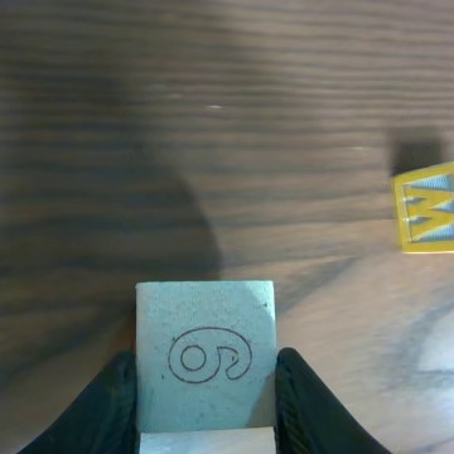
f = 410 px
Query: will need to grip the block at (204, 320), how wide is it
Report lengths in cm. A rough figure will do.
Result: about 3 centimeters
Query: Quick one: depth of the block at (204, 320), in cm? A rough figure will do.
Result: about 9 centimeters
